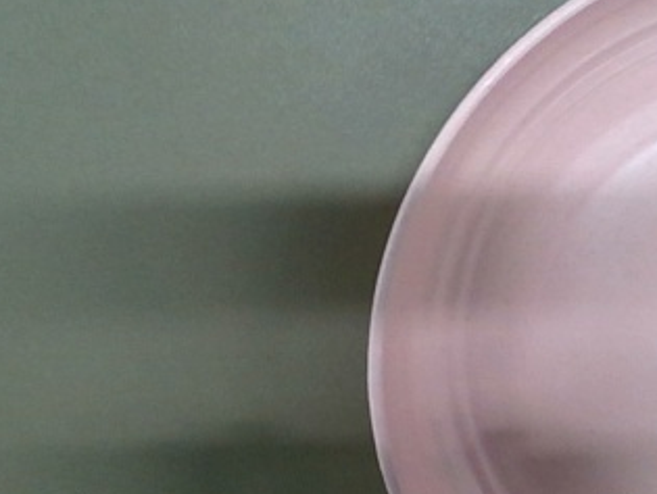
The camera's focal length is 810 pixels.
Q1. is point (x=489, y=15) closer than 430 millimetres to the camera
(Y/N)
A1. Y

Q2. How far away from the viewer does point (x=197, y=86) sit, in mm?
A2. I'd say 204 millimetres.

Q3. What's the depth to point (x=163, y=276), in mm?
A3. 214 millimetres.

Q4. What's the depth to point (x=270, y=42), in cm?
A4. The camera is 19.9 centimetres from point (x=270, y=42).

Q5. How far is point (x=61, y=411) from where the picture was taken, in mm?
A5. I'd estimate 224 millimetres.

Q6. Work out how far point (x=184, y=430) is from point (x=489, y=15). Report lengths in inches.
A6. My estimate is 5.2 inches.

